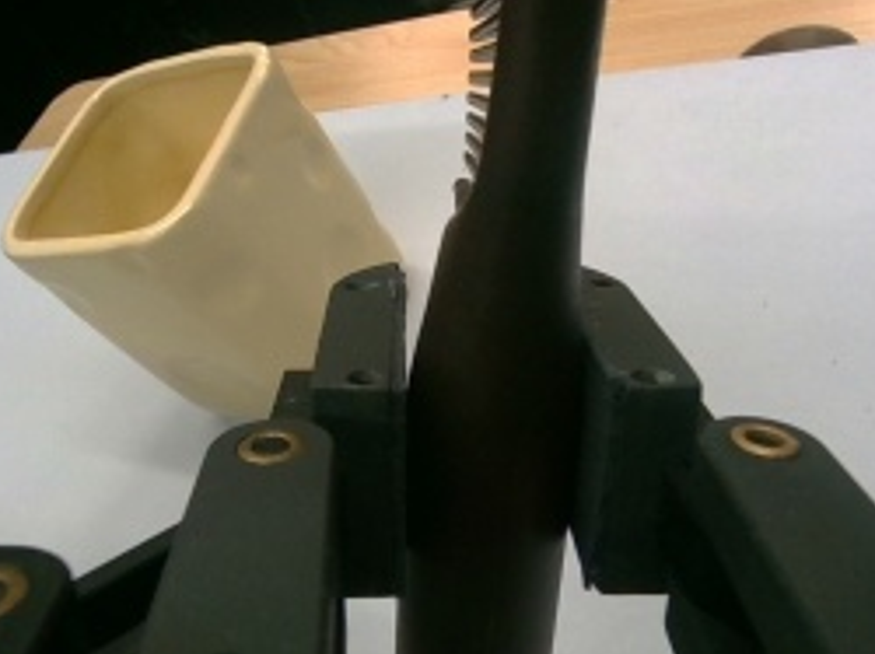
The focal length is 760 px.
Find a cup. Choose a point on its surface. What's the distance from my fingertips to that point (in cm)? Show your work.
Where the fingertips would meet: pixel (479, 390), depth ≈ 11.2 cm
Cup: pixel (190, 225), depth ≈ 20.4 cm
Ahead = object depth - fingertip depth = 20.4 - 11.2 = 9.2 cm
Right of the fingertips ≈ -7.0 cm
Down from the fingertips ≈ -3.9 cm
Total distance = √(ahead² + right² + down²) = √(9.2² + (-7.0)² + (-3.9)²) = 12.2 cm
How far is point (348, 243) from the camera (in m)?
0.258
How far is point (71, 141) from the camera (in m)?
0.257
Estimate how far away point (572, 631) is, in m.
0.212
